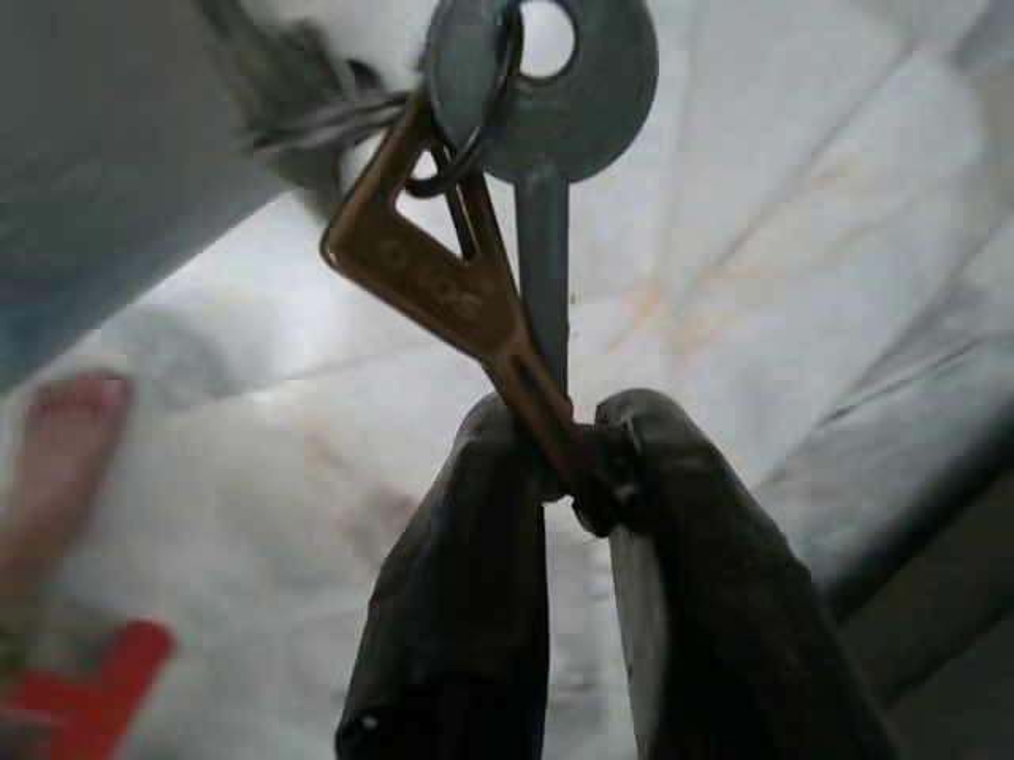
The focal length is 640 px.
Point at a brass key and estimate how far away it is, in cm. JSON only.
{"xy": [466, 300], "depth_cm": 7.6}
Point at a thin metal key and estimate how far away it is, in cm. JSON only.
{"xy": [572, 122], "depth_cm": 8.4}
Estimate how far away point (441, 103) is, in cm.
7.5
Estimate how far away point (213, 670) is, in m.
0.847
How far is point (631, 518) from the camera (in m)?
0.073
